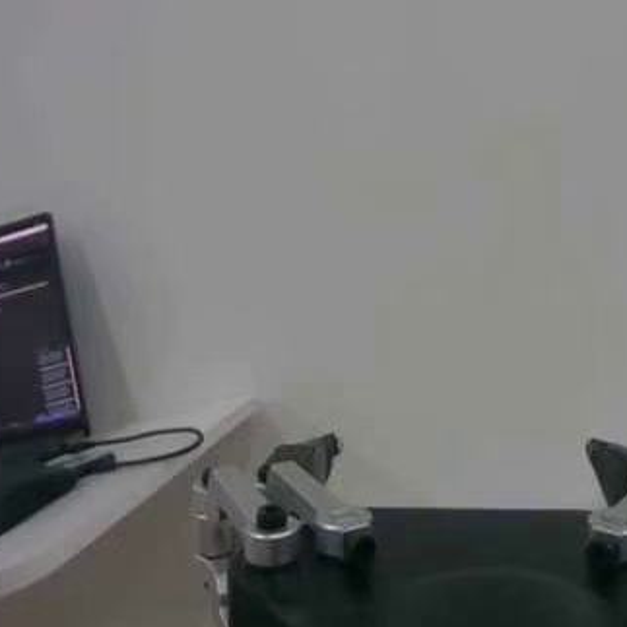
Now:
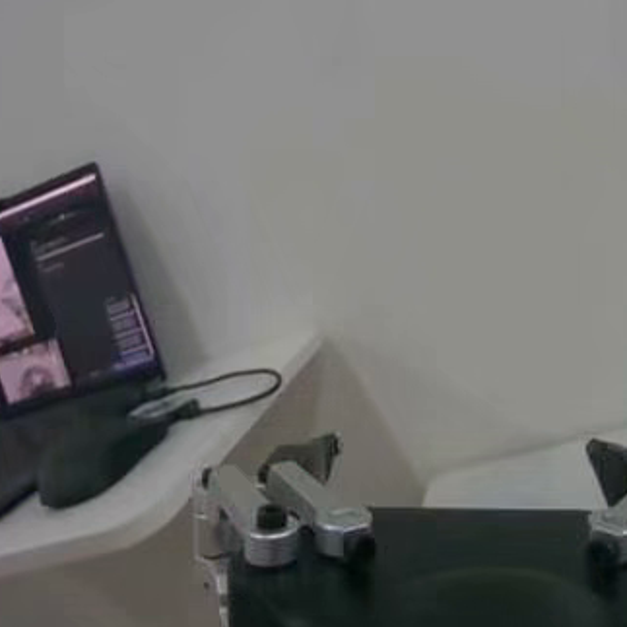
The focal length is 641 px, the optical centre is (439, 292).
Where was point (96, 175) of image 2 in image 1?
[48, 225]
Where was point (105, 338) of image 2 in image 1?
[32, 389]
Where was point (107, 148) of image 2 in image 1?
[62, 201]
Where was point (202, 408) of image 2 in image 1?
[118, 462]
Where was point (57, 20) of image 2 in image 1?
[35, 77]
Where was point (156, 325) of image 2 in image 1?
[86, 379]
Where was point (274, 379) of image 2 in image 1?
[196, 438]
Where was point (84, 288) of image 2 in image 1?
[19, 335]
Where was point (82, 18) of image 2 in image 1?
[60, 78]
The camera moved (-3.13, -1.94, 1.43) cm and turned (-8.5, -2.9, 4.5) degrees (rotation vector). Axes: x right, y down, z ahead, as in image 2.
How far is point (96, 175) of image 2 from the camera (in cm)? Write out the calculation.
Same point in image 1: (48, 225)
Lens distortion: small
With the camera's turn undone = (48, 225) rotated by (8.5, 2.9, -4.5) degrees = (75, 160)
Shift in x = 75 - 96 = -21 px
Pixels from centre = 75 - 439 = -364 px
Depth = (focal length * move right - pixels from centre * move ahead) / shift = (641 * (-3.13) - (-364) * 1.43) / (-21) = (-2006.33 - (-520.52)) / (-21) = -1485.81 / (-21) = 70.8 cm
